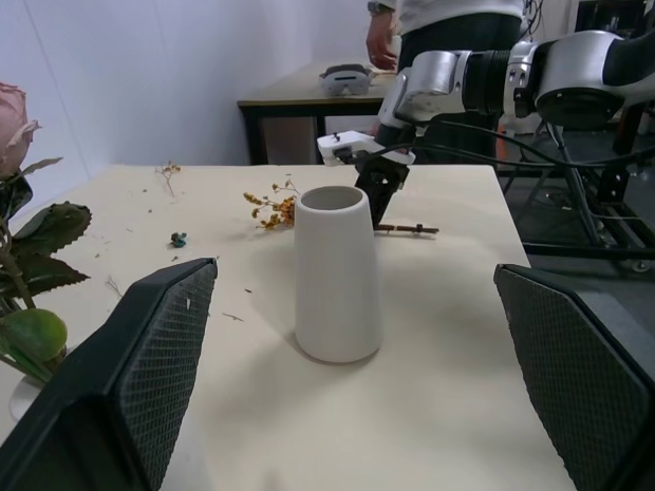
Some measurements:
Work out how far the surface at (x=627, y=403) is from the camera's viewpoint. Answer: about 2.4 inches
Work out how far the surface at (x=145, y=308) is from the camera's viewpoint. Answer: about 2.8 inches
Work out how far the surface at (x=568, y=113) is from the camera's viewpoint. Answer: about 13.9 inches
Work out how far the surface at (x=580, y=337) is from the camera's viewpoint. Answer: about 2.8 inches
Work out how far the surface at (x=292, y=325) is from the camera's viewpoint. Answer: about 15.7 inches
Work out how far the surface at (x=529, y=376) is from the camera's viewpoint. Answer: about 3.4 inches
